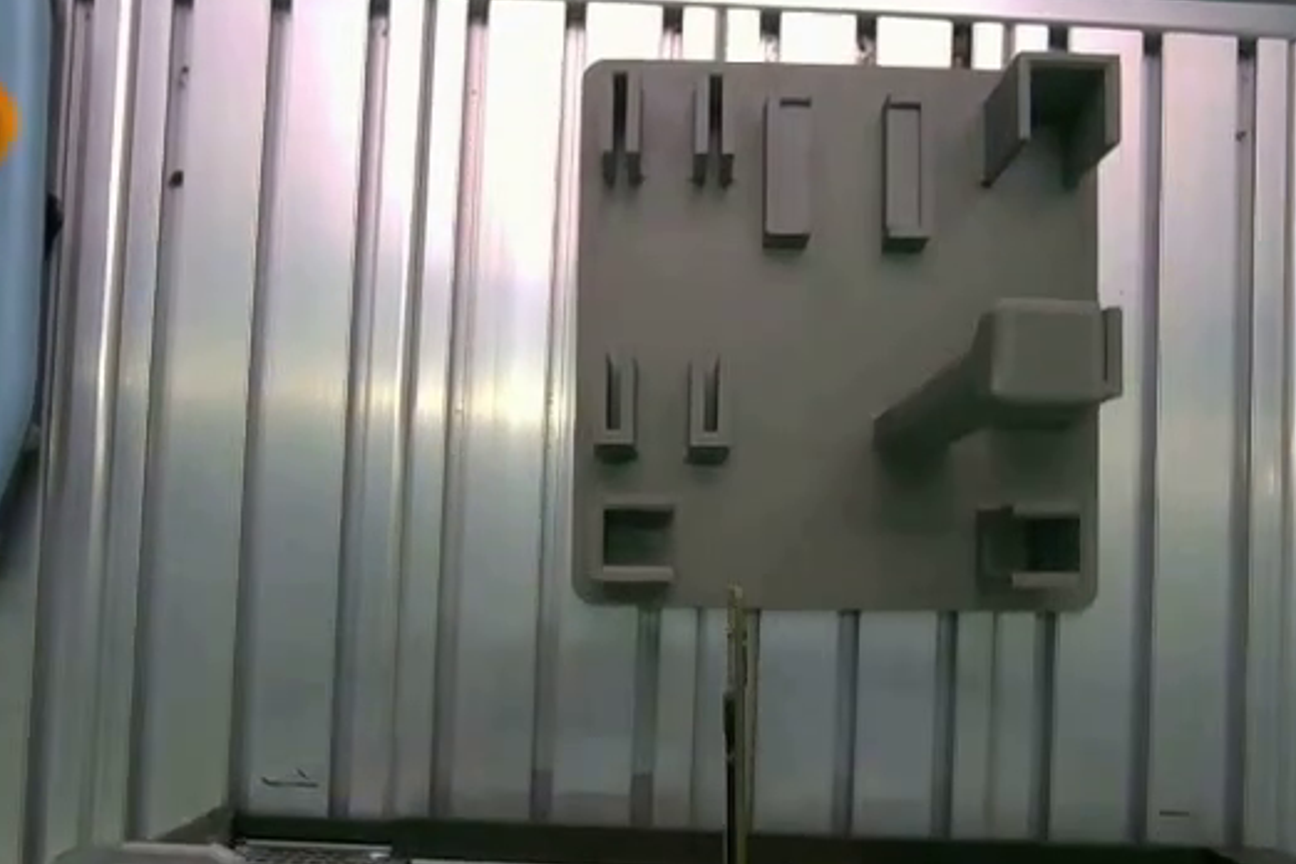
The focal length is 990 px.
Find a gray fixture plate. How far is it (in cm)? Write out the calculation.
Pixel: (835, 321)
Endpoints: (840, 606), (849, 67)
Size in pixels = √((849 − 840)² + (606 − 67)²) = 539 px
Real size ≈ 21.6 cm
Distance from the camera = focal length × real size / size in pixels = 990 × 21.6 / 539 = 39.7 cm
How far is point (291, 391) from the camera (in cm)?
39.1
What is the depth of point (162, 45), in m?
0.394
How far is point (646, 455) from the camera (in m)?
0.385
